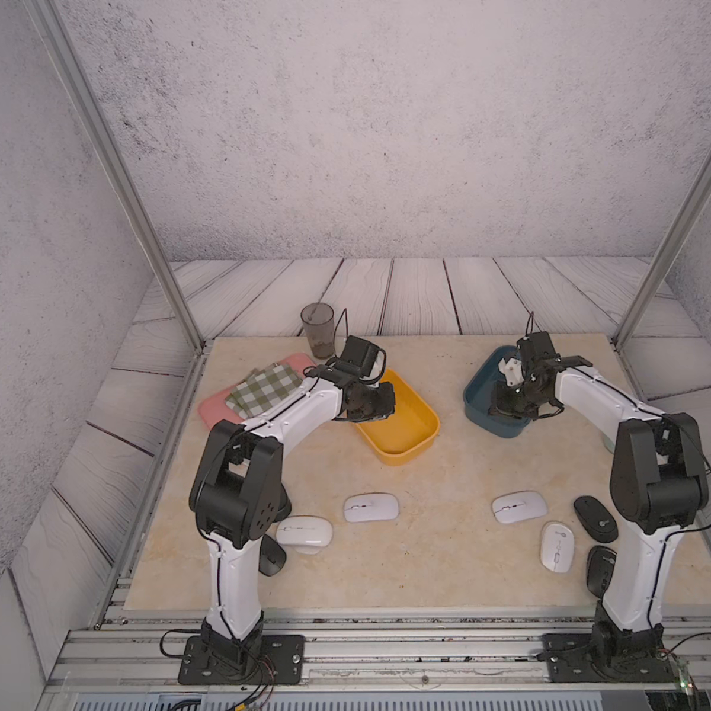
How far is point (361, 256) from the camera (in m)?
1.083
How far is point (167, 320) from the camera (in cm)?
113.8
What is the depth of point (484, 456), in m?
1.004
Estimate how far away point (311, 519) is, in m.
0.906
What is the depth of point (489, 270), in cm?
110.6
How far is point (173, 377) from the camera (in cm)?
116.3
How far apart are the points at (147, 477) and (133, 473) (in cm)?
7.0
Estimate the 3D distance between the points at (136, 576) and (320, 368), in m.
0.542
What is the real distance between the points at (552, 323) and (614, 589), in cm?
75.5
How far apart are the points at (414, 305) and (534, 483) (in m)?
0.536
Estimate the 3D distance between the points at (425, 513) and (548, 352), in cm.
40.5
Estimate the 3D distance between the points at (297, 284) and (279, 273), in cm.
5.2
